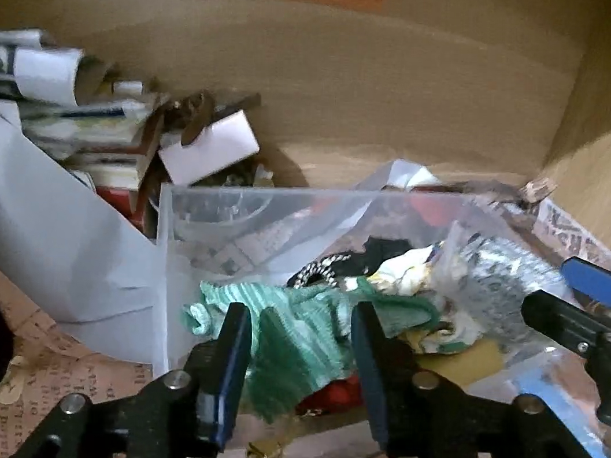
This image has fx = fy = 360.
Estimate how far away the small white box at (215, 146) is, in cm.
27.6
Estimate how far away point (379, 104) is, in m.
0.345
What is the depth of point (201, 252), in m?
0.261
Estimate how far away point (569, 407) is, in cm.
19.2
